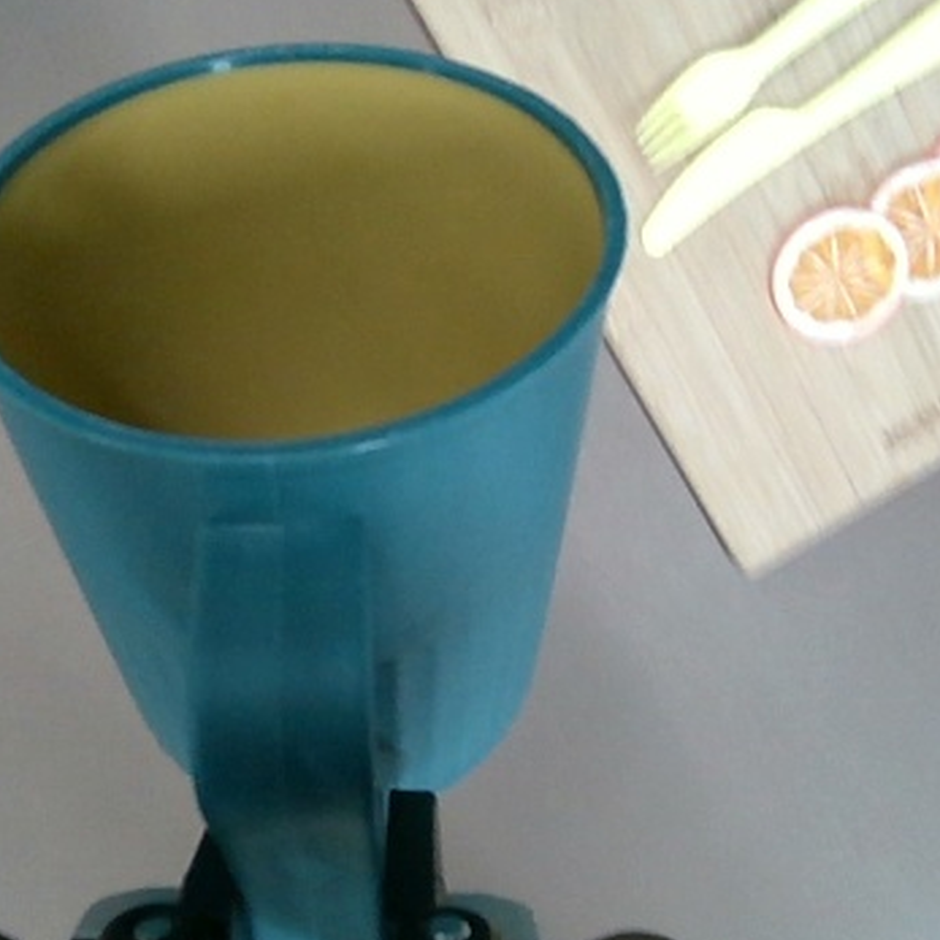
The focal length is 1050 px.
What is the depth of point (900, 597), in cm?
53.6
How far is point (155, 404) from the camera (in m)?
0.174
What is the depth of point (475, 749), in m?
0.164
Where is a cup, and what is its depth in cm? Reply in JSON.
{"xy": [277, 293], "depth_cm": 16.9}
